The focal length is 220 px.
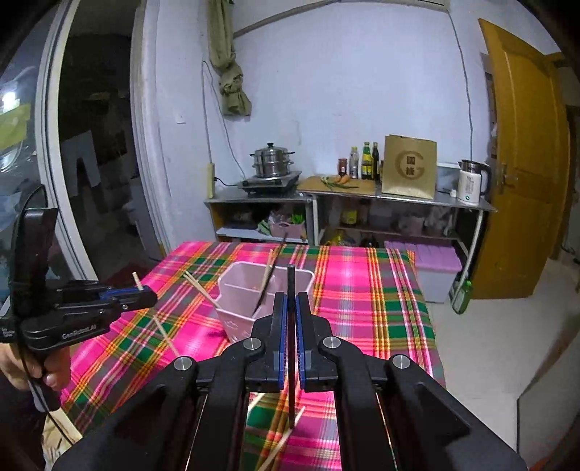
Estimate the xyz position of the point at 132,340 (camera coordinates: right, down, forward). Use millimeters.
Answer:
(-354, 220, 379)

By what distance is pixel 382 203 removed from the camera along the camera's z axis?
1411 mm

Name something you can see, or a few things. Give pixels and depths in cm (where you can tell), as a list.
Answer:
- holder (239, 323): 32.0 cm
- black chopstick (291, 326)

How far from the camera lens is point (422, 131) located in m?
1.18

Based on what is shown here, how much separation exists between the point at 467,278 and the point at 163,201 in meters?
1.99

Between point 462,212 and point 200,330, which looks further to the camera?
point 462,212

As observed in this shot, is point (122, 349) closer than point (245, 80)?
Yes

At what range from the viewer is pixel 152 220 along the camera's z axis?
1.28 meters

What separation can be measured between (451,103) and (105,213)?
158.09 inches

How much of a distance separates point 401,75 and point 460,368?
183.4 centimetres

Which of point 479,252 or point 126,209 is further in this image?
point 126,209

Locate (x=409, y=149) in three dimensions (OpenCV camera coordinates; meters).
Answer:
(0.598, -0.462, 0.912)

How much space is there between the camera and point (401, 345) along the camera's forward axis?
0.33 metres

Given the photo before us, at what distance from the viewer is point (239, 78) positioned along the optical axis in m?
1.31

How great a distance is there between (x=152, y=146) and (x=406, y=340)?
1.40 metres

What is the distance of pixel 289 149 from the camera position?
1572 mm

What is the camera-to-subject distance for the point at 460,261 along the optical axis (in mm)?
1141

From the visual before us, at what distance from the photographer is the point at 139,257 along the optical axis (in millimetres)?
2091
